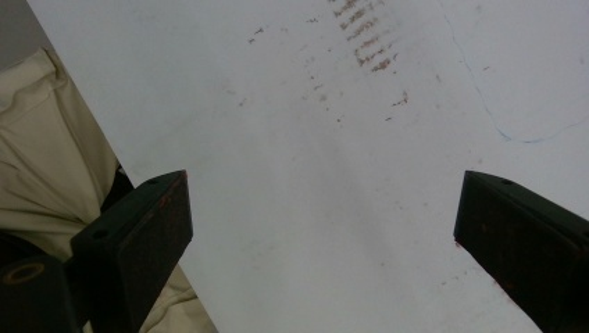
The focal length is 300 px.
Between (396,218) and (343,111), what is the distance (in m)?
0.11

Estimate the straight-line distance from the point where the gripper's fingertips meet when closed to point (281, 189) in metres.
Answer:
0.17

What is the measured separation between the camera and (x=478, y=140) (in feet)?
0.88

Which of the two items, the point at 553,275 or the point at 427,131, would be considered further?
the point at 427,131

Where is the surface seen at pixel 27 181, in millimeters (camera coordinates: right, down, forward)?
(-349, 19, 392)

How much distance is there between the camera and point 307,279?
11.52 inches

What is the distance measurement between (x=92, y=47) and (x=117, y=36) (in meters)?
0.03

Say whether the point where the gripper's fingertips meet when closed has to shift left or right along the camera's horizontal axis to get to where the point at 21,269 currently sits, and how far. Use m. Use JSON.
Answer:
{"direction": "left", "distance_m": 0.059}

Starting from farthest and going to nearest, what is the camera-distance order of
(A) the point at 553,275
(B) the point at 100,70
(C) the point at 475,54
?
1. (B) the point at 100,70
2. (C) the point at 475,54
3. (A) the point at 553,275

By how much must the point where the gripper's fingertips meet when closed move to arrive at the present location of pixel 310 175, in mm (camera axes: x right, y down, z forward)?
(6, 2, 168)

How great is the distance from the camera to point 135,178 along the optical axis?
292 mm

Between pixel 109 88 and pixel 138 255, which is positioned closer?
pixel 138 255

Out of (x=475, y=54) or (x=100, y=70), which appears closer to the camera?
(x=475, y=54)

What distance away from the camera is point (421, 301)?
288mm

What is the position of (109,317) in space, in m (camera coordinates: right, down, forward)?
(-0.038, 0.031, 0.061)

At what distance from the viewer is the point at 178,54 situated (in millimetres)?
277

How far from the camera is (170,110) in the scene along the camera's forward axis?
0.28 metres

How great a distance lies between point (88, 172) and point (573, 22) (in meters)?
0.57

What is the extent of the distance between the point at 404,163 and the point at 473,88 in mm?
87

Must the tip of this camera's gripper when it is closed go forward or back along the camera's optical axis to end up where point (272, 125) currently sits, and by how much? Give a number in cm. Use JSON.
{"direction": "forward", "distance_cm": 16.6}

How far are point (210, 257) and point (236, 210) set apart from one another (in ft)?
0.18

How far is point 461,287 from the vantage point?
0.931 ft

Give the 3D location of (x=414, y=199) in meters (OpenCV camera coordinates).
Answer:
(0.111, 0.030, 0.277)

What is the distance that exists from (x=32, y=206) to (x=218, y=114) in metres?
0.32

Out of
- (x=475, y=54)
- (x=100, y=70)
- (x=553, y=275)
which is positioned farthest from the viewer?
(x=100, y=70)

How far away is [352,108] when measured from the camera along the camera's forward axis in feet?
0.89

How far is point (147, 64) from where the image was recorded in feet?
0.92
